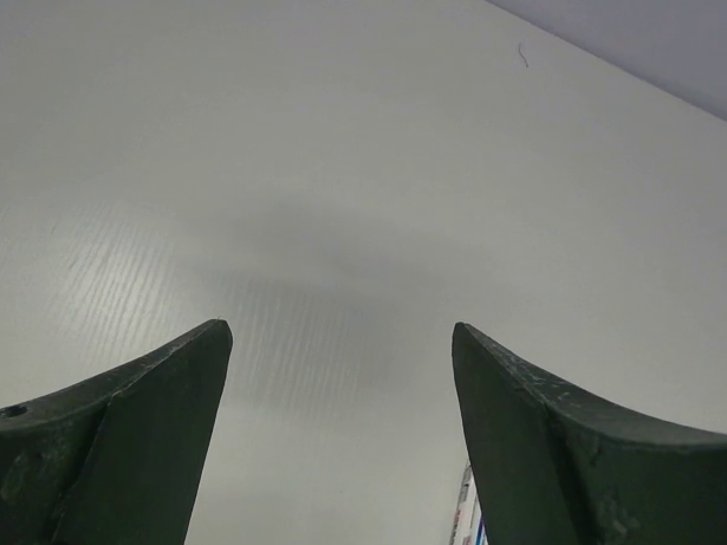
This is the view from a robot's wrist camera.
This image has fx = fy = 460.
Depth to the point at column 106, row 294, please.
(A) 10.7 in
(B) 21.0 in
A
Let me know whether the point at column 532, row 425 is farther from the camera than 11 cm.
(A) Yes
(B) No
B
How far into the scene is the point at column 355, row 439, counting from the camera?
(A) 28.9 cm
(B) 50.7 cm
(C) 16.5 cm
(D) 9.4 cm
A
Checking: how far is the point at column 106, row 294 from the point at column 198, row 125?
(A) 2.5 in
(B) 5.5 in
B
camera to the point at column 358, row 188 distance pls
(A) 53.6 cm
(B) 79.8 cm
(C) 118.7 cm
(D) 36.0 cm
D
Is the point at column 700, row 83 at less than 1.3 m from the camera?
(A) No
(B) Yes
B
